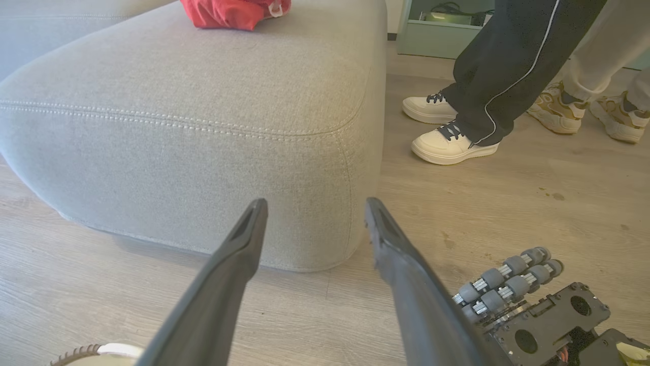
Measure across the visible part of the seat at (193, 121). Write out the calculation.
True span: about 33.0 cm
Endpoints: (193, 27), (193, 250)
Span in pixels = 250 - 27 = 223 px
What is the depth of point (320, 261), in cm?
35.3
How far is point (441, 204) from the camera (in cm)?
61.6
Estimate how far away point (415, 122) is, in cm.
87.4
